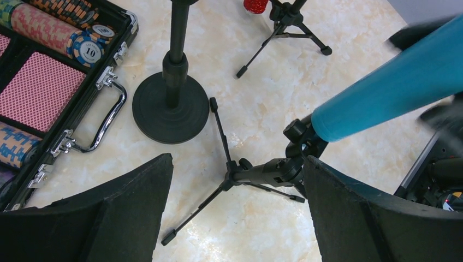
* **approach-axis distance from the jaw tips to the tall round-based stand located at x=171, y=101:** 15 cm
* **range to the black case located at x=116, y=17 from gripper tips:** 31 cm
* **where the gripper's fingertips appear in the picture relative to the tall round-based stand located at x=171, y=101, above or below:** Below
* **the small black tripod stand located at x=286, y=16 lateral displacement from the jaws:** Right: 8 cm
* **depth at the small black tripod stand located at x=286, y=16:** 36 cm
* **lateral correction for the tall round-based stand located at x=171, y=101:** Left
